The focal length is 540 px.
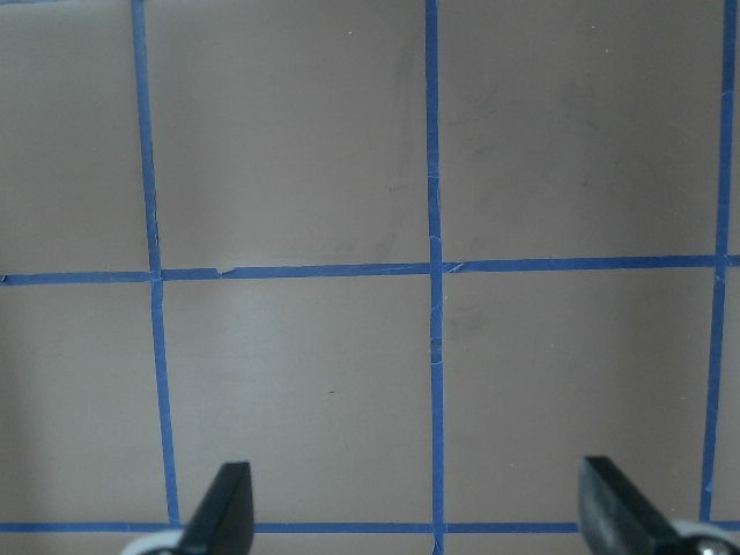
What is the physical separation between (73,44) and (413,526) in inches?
20.09

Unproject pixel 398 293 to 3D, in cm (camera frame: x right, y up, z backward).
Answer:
(2.2, -1.3, -46.0)

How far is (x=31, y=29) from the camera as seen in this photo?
448mm

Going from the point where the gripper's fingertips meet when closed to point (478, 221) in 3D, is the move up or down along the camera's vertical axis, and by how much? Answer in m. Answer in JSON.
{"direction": "up", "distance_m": 0.104}

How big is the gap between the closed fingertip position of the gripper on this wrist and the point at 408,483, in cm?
34.5

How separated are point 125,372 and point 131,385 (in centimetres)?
1.3

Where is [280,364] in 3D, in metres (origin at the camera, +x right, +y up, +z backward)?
(-0.081, -0.077, -0.473)

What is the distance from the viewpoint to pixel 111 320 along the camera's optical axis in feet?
1.562

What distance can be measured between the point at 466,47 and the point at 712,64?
0.640 feet

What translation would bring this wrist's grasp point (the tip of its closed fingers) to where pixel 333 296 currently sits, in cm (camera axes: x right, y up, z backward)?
(-4.5, 4.1, -30.3)

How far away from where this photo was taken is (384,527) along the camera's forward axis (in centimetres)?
48.7

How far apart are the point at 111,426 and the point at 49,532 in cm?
12.8

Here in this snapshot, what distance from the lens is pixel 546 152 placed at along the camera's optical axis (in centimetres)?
43.8

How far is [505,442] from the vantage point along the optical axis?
471 mm

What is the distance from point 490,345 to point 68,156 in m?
0.396

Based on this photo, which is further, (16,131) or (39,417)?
(39,417)

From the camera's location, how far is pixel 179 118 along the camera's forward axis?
451mm

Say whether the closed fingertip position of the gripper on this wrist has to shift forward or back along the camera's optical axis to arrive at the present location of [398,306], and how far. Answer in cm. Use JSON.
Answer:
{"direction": "forward", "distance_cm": 30.1}

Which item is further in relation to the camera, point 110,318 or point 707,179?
point 110,318

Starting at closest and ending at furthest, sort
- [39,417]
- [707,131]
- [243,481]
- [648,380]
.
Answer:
1. [243,481]
2. [707,131]
3. [648,380]
4. [39,417]

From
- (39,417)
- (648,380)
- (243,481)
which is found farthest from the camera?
(39,417)

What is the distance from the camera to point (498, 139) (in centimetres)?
43.9

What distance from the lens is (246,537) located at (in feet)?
0.456

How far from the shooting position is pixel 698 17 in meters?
0.419

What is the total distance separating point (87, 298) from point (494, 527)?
1.364 ft

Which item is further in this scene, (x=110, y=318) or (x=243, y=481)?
(x=110, y=318)

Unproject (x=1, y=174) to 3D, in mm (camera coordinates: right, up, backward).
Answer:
(-322, 90, -464)
